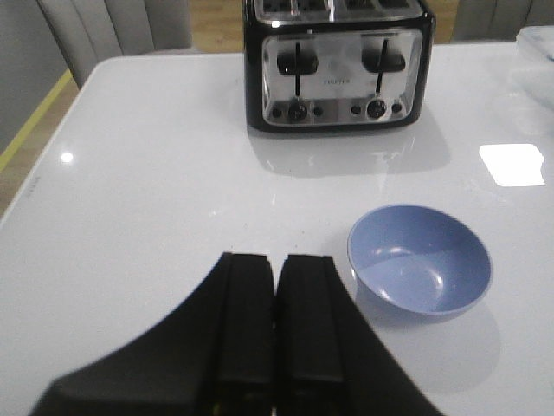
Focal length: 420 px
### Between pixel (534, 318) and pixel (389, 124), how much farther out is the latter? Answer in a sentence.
The depth of pixel (389, 124) minus the depth of pixel (534, 318) comes out to 21.3 centimeters.

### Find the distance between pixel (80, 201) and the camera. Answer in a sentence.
The distance between the lens and pixel (80, 201) is 56.5 centimeters.

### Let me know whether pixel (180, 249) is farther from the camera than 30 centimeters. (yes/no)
Yes.

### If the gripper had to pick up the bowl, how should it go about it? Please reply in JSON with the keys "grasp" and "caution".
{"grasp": "pinch the rim with one finger inside and one outside", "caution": "close gently and keep it level so it doesn't tip or slip"}

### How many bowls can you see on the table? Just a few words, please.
Just one.

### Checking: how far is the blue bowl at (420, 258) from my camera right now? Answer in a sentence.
The distance from the camera to the blue bowl at (420, 258) comes out to 46.7 centimeters.

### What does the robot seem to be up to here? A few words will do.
Unclear; perhaps reaching for something on the table.

